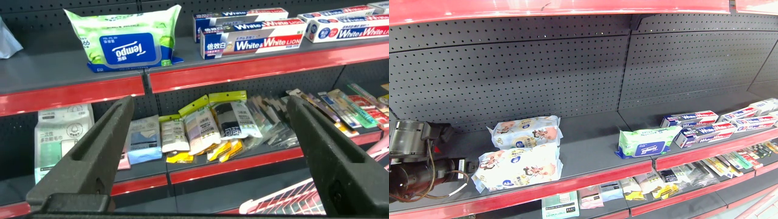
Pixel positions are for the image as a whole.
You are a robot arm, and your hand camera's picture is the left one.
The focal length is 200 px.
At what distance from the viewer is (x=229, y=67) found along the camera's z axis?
0.42 m

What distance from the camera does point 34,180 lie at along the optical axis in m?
0.70

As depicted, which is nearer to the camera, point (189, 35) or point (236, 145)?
point (189, 35)

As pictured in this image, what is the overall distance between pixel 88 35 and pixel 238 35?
0.28 meters

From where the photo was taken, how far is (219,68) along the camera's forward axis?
423 mm

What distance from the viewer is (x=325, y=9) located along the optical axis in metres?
0.63

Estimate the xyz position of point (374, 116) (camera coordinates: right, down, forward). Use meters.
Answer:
(0.778, 0.028, 0.847)

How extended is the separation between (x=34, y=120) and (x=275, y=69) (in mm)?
846

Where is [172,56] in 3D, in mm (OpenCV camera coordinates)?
(-43, -117, 442)

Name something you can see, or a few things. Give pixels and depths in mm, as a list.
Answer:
- wipes pack (124, 39): 368 mm

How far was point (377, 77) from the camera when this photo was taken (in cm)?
100.3

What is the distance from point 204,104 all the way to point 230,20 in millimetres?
402

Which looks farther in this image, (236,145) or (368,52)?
(236,145)

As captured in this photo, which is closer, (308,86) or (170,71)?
(170,71)

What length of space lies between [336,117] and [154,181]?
755 millimetres

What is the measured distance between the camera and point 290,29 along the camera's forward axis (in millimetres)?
423

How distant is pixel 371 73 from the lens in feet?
3.20

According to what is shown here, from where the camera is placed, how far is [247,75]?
435mm
